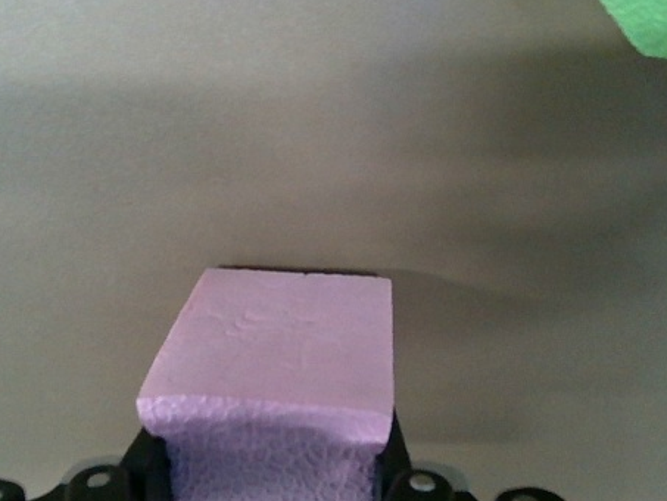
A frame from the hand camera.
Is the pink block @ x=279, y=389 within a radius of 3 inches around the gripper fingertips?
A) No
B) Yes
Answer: B
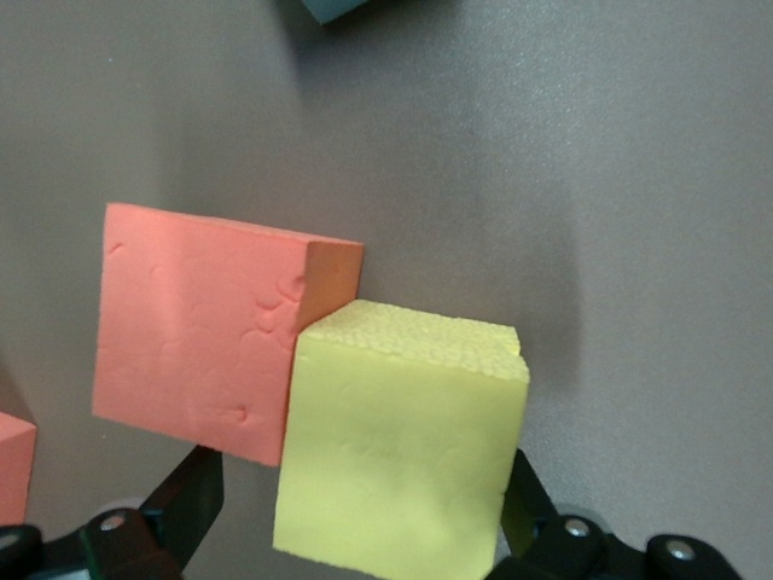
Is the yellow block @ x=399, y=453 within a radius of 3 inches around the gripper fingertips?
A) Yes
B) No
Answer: A
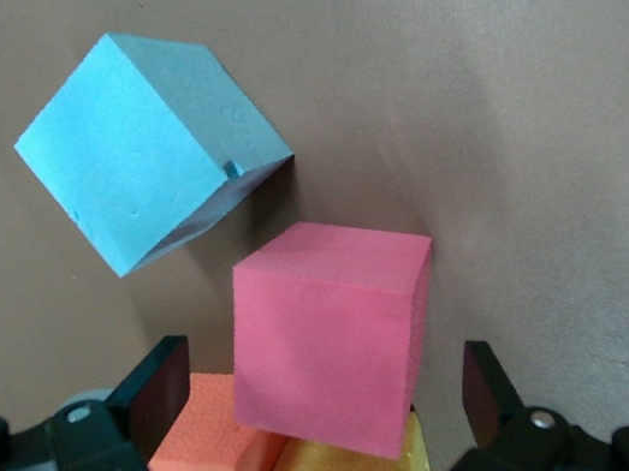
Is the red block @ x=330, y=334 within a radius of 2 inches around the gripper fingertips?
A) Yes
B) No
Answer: A
